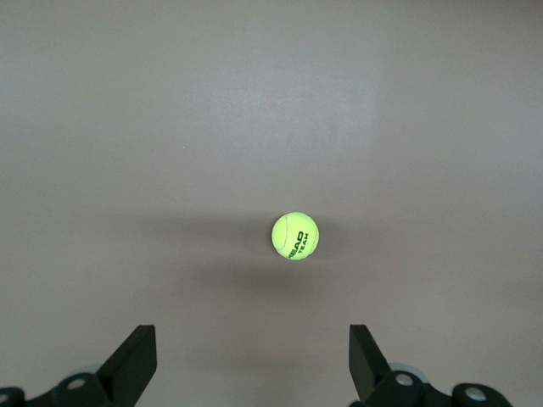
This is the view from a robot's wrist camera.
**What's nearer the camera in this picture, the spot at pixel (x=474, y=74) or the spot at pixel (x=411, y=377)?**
The spot at pixel (x=411, y=377)

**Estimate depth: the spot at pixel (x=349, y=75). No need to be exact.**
482 mm

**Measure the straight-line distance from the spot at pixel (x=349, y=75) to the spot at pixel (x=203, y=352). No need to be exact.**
494 mm

